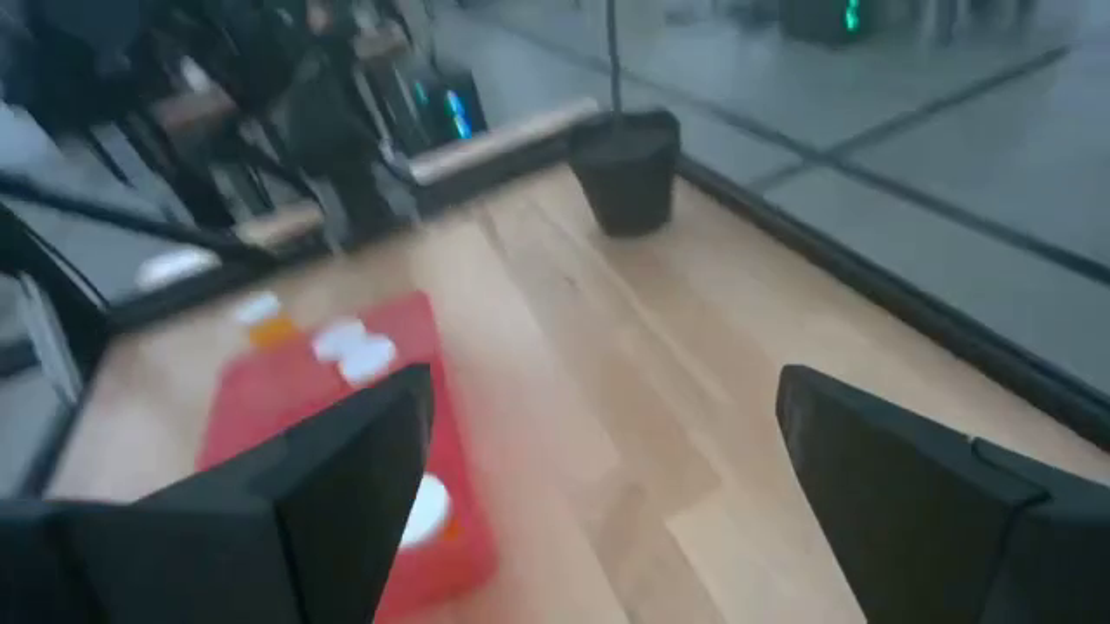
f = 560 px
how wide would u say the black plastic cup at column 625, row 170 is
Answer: 97 mm
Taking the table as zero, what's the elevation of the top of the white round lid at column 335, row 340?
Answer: 70 mm
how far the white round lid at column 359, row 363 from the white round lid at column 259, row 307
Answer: 175 mm
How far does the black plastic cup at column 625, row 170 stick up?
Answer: 99 mm
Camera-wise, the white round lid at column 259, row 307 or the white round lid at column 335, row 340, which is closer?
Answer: the white round lid at column 335, row 340
